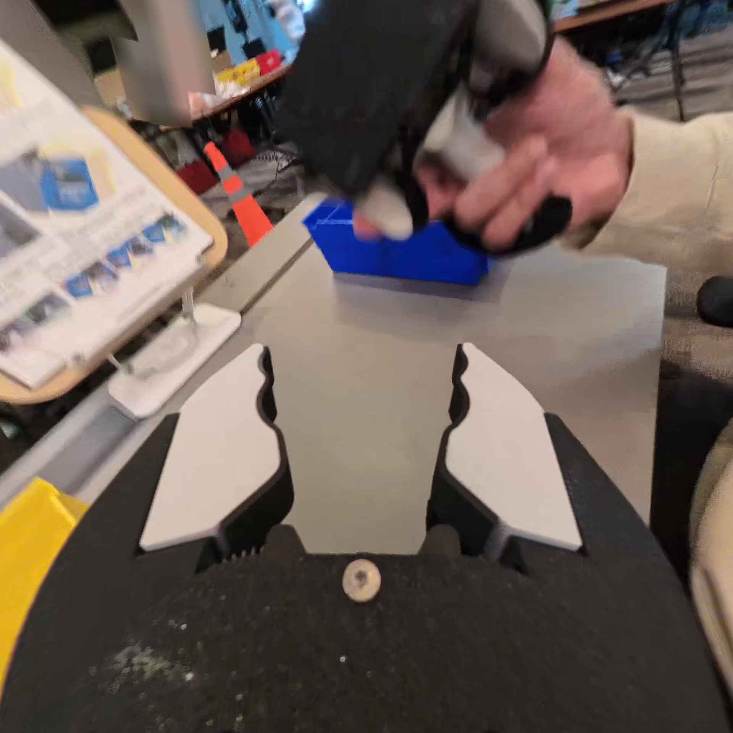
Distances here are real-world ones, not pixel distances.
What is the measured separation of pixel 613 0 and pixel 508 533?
177.7 cm

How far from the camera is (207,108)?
2133mm

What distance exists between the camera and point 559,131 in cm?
18.3

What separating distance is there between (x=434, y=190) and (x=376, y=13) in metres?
0.10

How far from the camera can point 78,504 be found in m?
0.30

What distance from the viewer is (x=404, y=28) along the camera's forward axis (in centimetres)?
11.4

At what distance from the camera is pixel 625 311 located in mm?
340

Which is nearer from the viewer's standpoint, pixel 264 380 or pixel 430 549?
pixel 430 549

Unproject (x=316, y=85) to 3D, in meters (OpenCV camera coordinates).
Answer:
(-0.021, -0.119, 0.131)

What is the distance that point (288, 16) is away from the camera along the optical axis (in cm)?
306.1

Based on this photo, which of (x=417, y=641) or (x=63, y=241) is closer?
(x=417, y=641)

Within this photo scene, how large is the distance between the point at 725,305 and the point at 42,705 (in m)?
0.48

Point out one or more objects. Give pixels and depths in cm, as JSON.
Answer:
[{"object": "white stand", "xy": [172, 362], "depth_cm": 52.0}, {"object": "grey table", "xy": [357, 416], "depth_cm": 35.7}, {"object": "orange cone", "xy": [242, 198], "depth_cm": 181.5}, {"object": "blue bin", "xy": [404, 257], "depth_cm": 45.1}]

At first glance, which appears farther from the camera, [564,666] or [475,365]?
[475,365]

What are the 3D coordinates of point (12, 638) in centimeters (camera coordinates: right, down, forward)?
(-33.3, 25.6, 29.0)

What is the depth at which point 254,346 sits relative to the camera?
0.387 feet

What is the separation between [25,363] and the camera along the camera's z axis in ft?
1.13

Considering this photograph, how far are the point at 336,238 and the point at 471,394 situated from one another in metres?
0.45
